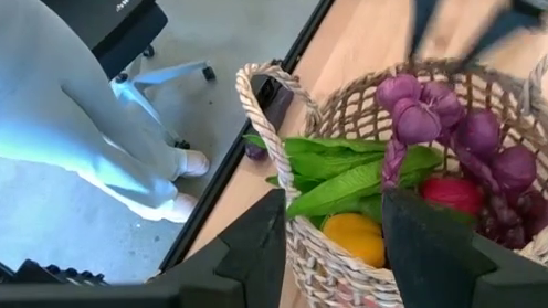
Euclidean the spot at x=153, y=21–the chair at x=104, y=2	158 mm
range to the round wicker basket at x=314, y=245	309 mm
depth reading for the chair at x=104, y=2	1205 mm
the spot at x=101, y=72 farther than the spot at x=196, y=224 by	491 mm
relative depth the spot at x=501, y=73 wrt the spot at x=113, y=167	-797 mm
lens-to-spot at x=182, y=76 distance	1856 mm
